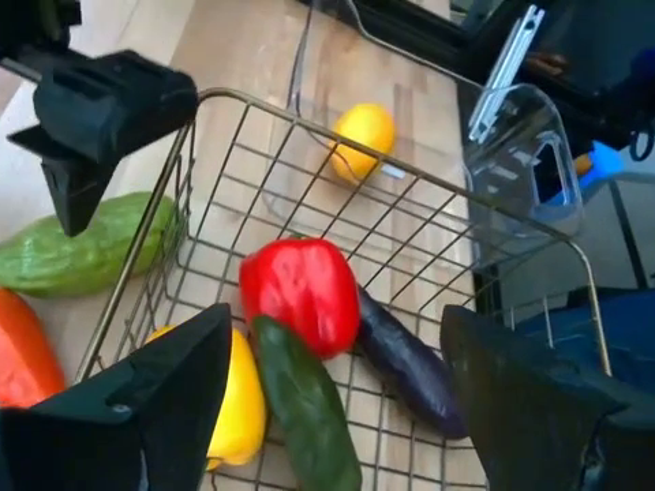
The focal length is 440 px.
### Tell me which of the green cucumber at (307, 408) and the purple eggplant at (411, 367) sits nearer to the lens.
The green cucumber.

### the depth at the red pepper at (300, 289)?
26.7 centimeters.

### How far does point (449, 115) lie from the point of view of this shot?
53.3 centimeters.

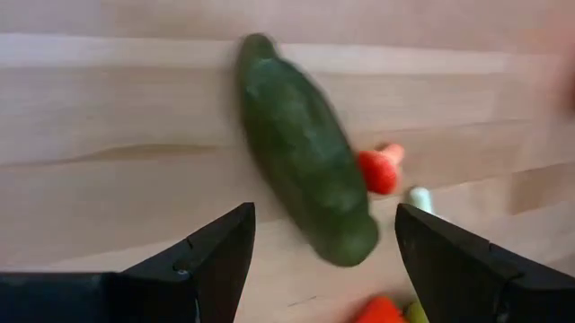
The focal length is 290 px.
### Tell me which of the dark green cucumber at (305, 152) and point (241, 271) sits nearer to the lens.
Point (241, 271).

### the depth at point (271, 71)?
11.3 centimeters.

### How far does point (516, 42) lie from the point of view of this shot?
17.3 centimeters.

